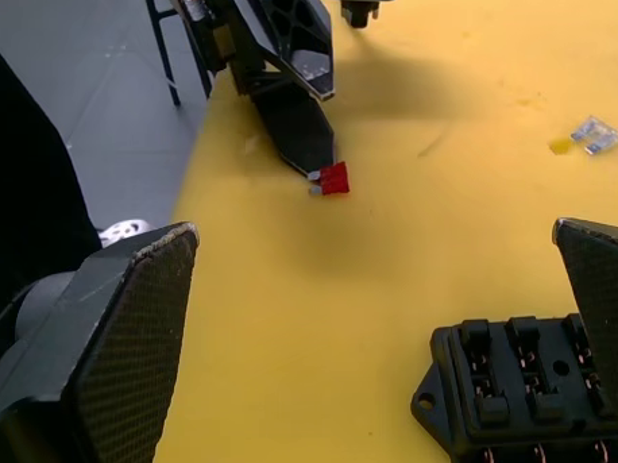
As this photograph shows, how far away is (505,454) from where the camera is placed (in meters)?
0.160

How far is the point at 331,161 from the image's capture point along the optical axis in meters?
0.251

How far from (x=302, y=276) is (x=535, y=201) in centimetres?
10.7

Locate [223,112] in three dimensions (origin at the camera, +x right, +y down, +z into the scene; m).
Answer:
(-0.046, -0.064, 0.283)

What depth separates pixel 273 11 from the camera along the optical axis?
20.3cm

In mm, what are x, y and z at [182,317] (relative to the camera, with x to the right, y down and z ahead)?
(-22, 15, 96)

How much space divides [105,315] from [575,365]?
14.1 cm

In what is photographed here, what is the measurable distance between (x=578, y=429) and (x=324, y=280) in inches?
3.94

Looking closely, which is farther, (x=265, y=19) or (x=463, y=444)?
(x=265, y=19)

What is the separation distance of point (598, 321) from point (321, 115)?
202mm

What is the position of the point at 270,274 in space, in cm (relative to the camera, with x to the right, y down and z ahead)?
(-1.5, 1.7, 21.3)

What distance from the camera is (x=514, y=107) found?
0.876 feet

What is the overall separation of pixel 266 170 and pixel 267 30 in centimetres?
7.0

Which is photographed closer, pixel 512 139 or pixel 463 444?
pixel 463 444

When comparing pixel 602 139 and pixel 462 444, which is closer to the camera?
pixel 462 444

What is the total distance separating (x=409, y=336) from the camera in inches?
7.54

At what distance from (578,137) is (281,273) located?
160mm

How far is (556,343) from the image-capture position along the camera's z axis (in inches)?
6.35

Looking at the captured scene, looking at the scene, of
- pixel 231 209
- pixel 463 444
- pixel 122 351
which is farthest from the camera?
pixel 231 209

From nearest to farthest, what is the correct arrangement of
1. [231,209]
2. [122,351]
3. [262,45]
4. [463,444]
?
[122,351] → [463,444] → [262,45] → [231,209]

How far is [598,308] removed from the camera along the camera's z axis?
0.088 m

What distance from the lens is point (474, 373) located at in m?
0.163

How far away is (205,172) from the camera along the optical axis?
25.5 centimetres
